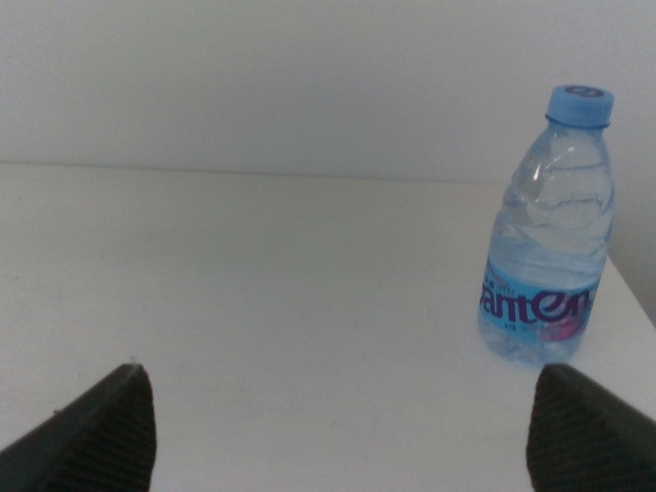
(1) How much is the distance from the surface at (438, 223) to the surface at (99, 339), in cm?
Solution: approx. 31.0 cm
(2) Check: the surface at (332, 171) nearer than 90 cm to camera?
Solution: yes
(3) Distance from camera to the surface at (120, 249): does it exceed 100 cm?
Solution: no
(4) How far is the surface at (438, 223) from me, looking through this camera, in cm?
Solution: approx. 56.1 cm
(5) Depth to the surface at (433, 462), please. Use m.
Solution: approx. 0.317 m
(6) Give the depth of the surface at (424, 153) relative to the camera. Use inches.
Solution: approx. 25.0 in
